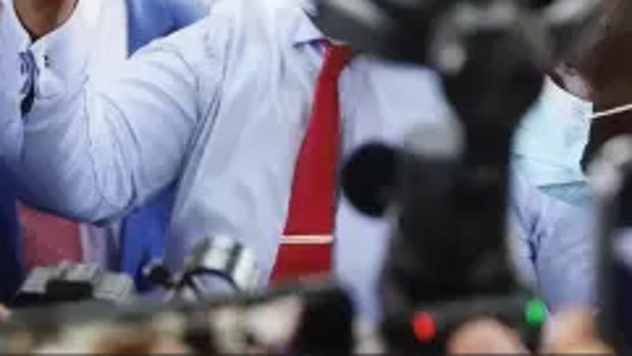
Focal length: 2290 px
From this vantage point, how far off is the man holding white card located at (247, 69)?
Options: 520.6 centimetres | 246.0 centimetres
246.0 centimetres

